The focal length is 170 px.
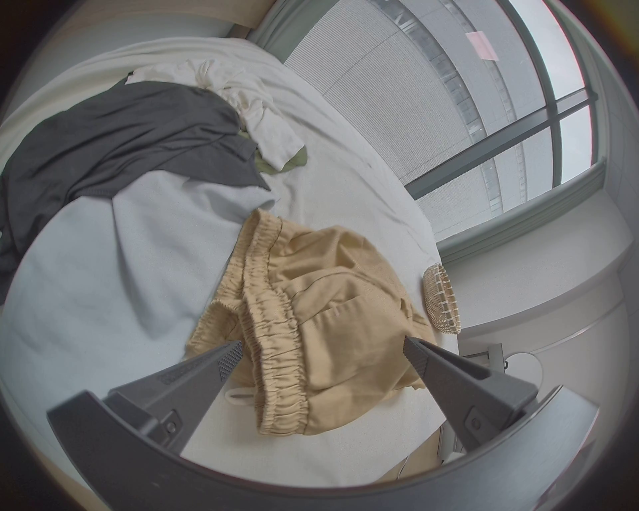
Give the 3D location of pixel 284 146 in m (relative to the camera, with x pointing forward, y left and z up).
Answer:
(0.272, 0.060, 0.194)

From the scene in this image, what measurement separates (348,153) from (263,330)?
0.61 m

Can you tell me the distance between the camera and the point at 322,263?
194 mm

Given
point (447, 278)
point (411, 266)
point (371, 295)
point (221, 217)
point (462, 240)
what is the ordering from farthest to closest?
point (462, 240), point (447, 278), point (411, 266), point (221, 217), point (371, 295)

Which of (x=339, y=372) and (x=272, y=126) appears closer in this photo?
(x=339, y=372)

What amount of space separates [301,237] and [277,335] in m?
0.14

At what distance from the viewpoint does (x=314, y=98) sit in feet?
2.00

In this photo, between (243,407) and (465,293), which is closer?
(243,407)

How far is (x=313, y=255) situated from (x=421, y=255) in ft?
2.25

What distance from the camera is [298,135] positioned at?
1.210ft

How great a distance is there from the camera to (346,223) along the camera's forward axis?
356mm

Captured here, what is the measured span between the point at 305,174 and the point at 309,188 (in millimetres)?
39

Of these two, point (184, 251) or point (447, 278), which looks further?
point (447, 278)

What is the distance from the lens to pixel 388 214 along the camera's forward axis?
56.9 centimetres

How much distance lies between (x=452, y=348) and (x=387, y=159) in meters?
1.31

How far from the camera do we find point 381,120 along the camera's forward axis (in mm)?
945

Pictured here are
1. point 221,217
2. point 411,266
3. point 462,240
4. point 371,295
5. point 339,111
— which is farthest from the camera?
point 462,240

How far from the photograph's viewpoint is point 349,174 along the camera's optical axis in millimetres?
468

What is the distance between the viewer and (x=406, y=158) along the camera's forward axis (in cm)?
114.0

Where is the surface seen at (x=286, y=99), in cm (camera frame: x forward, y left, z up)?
(40.6, 9.7, 47.5)

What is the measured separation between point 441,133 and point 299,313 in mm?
1534

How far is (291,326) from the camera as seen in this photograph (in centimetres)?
11.4

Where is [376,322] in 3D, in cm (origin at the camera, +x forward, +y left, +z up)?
(12.1, -4.4, -5.0)
